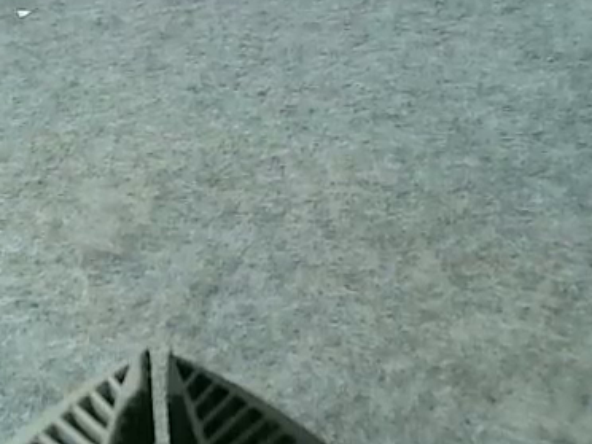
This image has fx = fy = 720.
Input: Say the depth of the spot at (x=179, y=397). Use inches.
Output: 4.6 inches
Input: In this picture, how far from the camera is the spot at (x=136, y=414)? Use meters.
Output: 0.110 meters
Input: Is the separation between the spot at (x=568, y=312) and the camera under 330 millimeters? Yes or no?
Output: Yes
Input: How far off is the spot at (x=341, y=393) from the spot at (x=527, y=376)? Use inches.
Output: 2.2 inches
